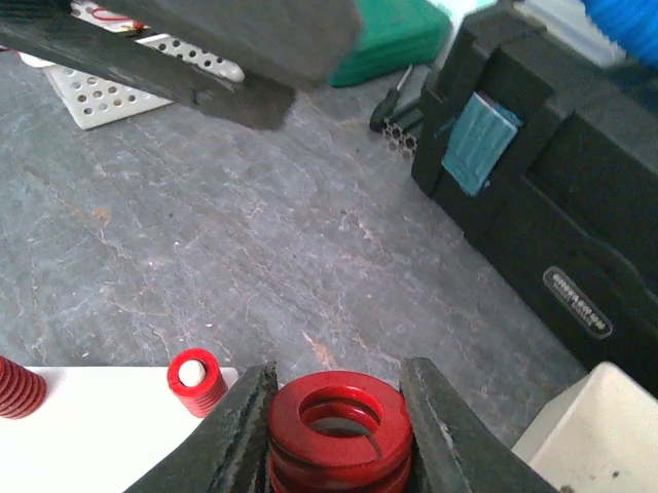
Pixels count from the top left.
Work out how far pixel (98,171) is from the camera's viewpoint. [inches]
15.3 in
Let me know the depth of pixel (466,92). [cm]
29.7 cm
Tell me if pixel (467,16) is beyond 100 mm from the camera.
yes
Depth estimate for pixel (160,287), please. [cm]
33.0 cm
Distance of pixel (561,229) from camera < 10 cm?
no
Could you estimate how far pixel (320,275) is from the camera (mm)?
350 mm
